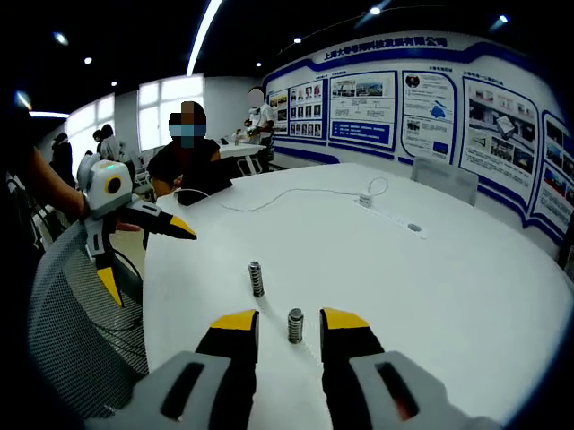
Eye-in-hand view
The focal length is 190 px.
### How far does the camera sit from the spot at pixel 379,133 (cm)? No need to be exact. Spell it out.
Two hundred two centimetres.

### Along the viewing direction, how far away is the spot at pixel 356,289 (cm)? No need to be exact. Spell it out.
Twenty-six centimetres.

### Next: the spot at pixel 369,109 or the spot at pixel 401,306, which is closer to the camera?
The spot at pixel 401,306.

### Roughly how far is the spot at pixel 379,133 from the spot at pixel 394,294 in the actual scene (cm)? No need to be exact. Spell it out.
Two hundred thirty-seven centimetres.

